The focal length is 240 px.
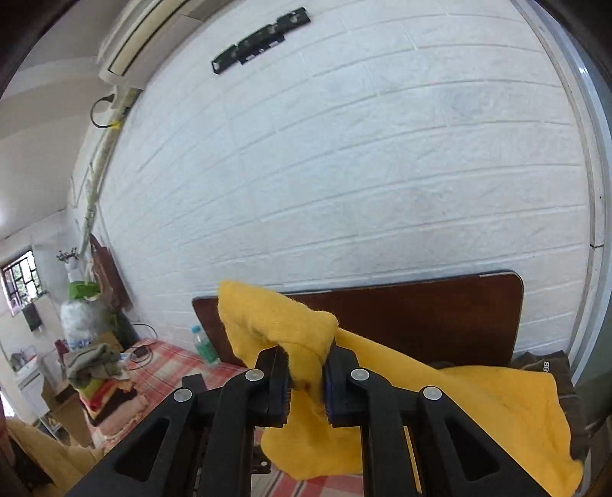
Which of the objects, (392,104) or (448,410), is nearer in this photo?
(448,410)

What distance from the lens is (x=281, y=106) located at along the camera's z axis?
0.397 meters

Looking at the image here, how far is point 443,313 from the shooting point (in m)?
0.370

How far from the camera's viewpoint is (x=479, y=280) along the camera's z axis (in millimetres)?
317

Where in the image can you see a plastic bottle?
(204,345)

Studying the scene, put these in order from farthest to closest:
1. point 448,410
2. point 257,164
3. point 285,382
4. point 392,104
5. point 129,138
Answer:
point 129,138
point 257,164
point 392,104
point 285,382
point 448,410

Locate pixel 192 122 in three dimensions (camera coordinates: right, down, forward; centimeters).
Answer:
(-31.2, -38.9, 50.3)

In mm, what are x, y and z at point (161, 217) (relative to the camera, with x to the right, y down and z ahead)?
(-507, -167, 696)

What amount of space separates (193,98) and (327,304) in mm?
642

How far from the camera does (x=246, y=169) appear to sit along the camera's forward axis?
48.7 centimetres

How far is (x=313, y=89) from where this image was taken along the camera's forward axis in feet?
1.177

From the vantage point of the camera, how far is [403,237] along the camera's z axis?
394 millimetres

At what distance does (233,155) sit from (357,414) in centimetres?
55.3

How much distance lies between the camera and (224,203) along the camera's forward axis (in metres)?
0.548

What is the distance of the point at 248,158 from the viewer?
0.474 metres

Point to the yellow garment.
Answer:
[489, 408]

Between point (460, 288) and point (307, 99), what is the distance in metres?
0.440

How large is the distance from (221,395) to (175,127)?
0.746m

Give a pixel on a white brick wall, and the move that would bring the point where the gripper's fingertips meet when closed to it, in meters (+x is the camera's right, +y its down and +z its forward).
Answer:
(344,172), offset (0.064, -0.203, 0.271)

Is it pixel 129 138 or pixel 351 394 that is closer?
pixel 351 394
